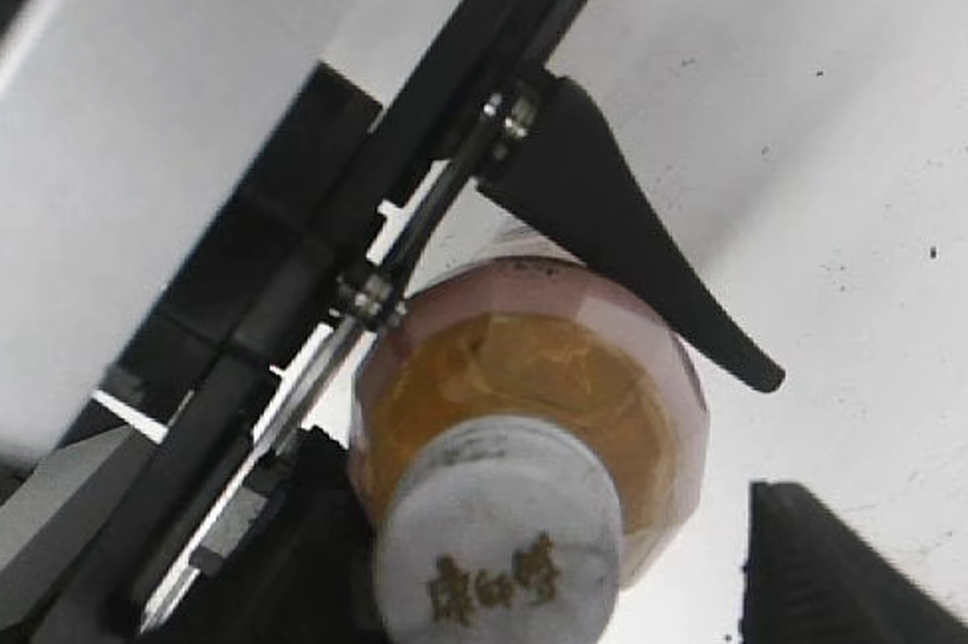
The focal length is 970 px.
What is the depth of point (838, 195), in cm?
32.2
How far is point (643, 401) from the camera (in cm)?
15.8
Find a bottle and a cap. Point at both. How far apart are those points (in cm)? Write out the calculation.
Bottle: at (530, 423), depth: about 13.0 cm
Cap: at (500, 543), depth: about 11.6 cm
Gap across the image: about 1.4 cm
Depth gap = 13.0 - 11.6 = 1.4 cm
Total distance = sqrt(gap across the image^2 + depth gap^2) = sqrt(1.4^2 + 1.4^2) = 2.0 cm
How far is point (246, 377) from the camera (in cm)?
15.6
